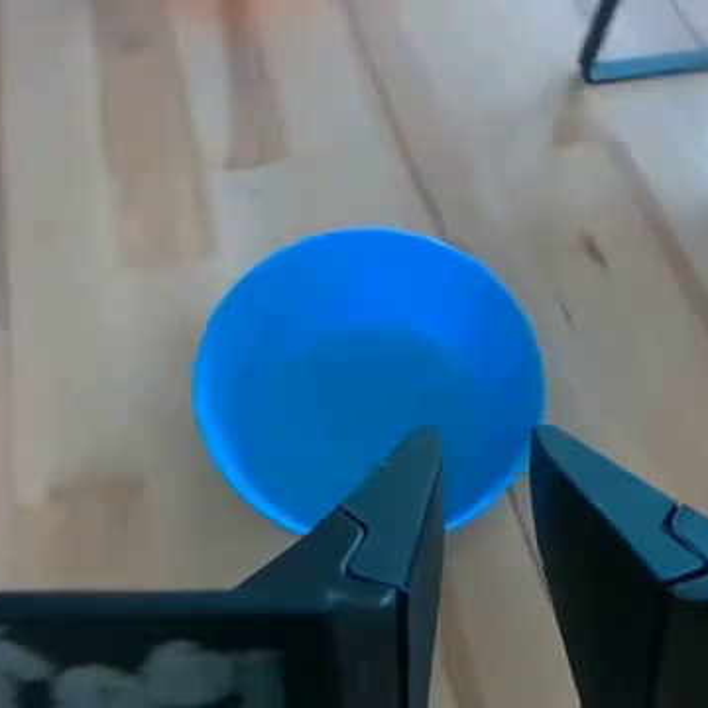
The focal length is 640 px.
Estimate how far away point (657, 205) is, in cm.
33.5
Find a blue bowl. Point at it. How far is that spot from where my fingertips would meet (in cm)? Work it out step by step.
Where the fingertips would meet: pixel (499, 463), depth: about 10.9 cm
Blue bowl: pixel (366, 345), depth: about 27.3 cm
Ahead = object depth - fingertip depth = 27.3 - 10.9 = 16.4 cm
Right of the fingertips: about -4.1 cm
Down from the fingertips: about -2.2 cm
Straight-line distance = sqrt(ahead^2 + right^2 + down^2) = sqrt(16.4^2 + (-4.1)^2 + (-2.2)^2) = 17.0 cm
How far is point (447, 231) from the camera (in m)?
0.310
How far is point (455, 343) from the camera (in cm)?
26.8
